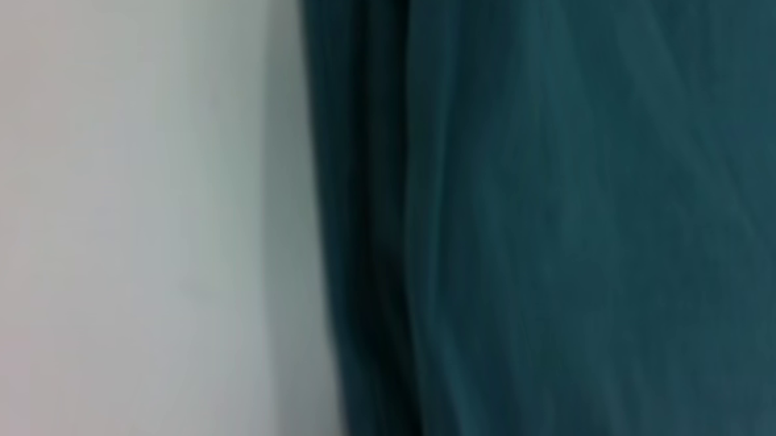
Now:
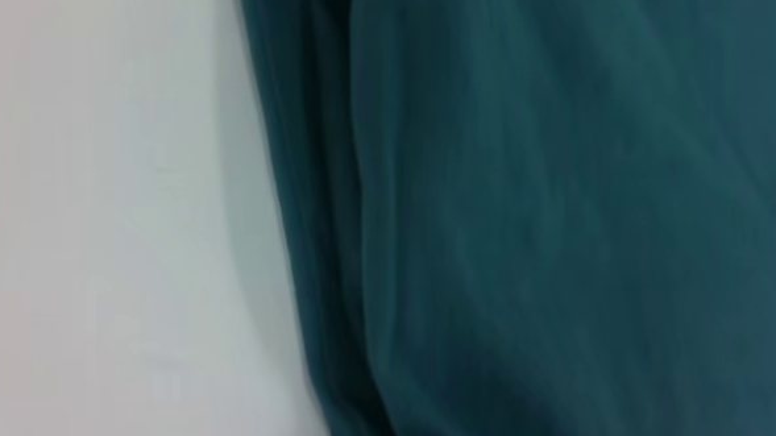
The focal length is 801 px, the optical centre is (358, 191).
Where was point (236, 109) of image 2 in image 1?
[287, 59]
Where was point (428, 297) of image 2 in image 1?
[465, 262]
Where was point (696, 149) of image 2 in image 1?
[707, 170]
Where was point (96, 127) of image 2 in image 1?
[153, 51]
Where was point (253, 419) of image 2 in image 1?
[278, 363]
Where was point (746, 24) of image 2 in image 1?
[753, 64]
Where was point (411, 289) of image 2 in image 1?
[450, 251]
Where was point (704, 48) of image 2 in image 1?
[715, 79]
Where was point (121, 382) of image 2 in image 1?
[155, 306]
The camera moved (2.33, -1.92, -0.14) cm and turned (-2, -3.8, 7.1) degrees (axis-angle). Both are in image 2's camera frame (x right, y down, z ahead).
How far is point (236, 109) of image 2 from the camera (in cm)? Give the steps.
Match in image 1: (287, 59)
Lens distortion: small
With the camera's turn undone = (287, 59) rotated by (2, 3.8, -7.1) degrees = (322, 37)
Disparity in x = 322 - 236 = 86 px
Pixels from centre = 322 - 358 = -36 px
Depth = (focal length · move right - pixels from centre · move ahead) / disparity = (801 · 2.33 - (-36) · (-0.14)) / 86 = (1866.33 - 5.04) / 86 = 1861.29 / 86 = 21.6 cm
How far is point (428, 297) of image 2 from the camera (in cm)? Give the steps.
Match in image 1: (465, 262)
Lens distortion: small
With the camera's turn undone = (465, 262) rotated by (2, 3.8, -7.1) degrees = (526, 217)
Disparity in x = 526 - 428 = 98 px
Pixels from centre = 526 - 358 = 168 px
Depth = (focal length · move right - pixels from centre · move ahead) / disparity = (801 · 2.33 - 168 · (-0.14)) / 98 = (1866.33 - (-23.52)) / 98 = 1889.85 / 98 = 19.3 cm
